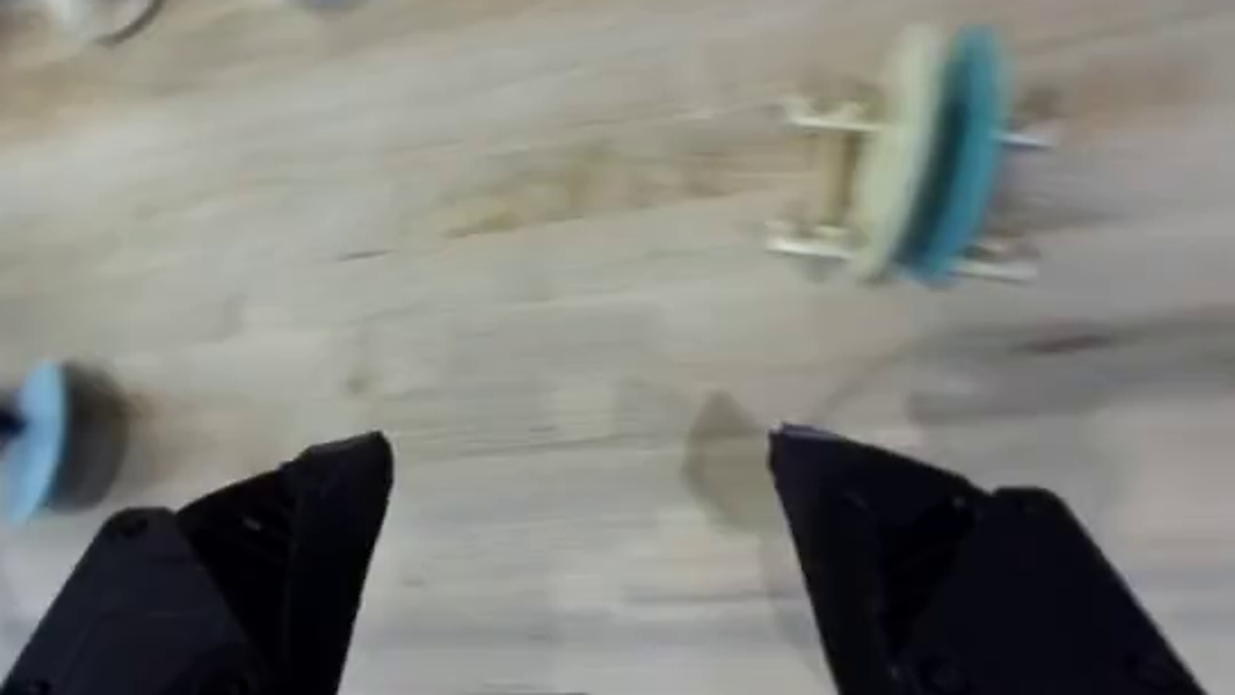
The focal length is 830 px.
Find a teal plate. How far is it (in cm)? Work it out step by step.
Location: (956, 201)
Edge pixels: (933, 282), (993, 32)
Size in the image = sqrt((993 - 933)**2 + (282 - 32)**2) = 257 px
Actual size ~ 10.4 cm
Depth = focal length * actual size / size in the image = 830 * 10.4 / 257 = 33.6 cm
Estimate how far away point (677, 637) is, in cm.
46.5
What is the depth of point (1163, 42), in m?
0.413
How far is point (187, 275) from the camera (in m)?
0.575
